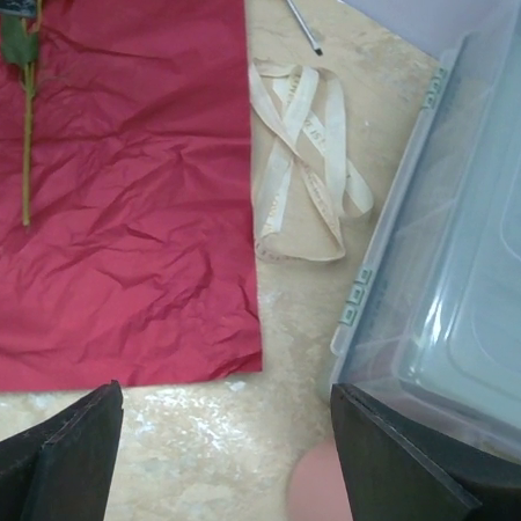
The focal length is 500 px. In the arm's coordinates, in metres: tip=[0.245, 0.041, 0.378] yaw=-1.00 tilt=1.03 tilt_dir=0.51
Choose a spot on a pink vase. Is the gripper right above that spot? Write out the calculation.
Pink vase: pixel (318, 513)
Spot straight below the gripper: (185, 415)
Gap right in the picture ≈ 0.106 m
Gap up in the picture ≈ -0.079 m
Picture right, in the arm's axes = (cos(yaw), sin(yaw)) = (cos(-1.00), sin(-1.00)) = (0.540, -0.841)
Picture up, in the arm's axes = (-sin(yaw), cos(yaw)) = (0.841, 0.540)
Move = gap right × picture right + gap up × picture up = 0.106 × (0.540, -0.841) + (-0.079) × (0.841, 0.540) = (-0.009, -0.132) m
Goal = tip + move = (0.245, 0.041) + (-0.009, -0.132) = (0.236, -0.091) m
Length of the move = √((-0.009)² + (-0.132)²) = 0.132 m
Lined up (within 0.02 m)? 0.132 ≥ 0.02, so no
